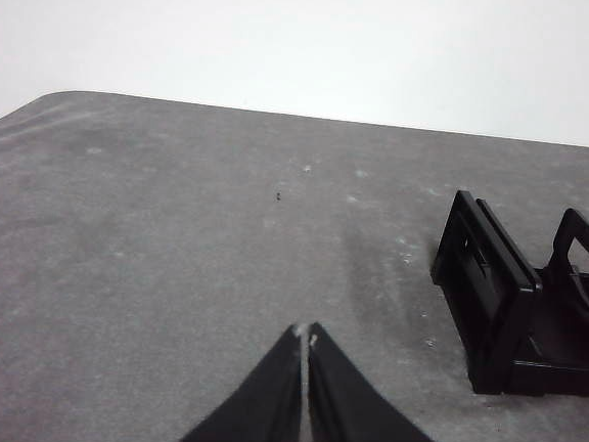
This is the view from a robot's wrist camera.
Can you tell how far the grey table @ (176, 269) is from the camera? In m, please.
Looks like 0.352 m.
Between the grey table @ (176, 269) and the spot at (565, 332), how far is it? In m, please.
roughly 0.284 m
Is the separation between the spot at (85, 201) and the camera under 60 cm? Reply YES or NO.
YES
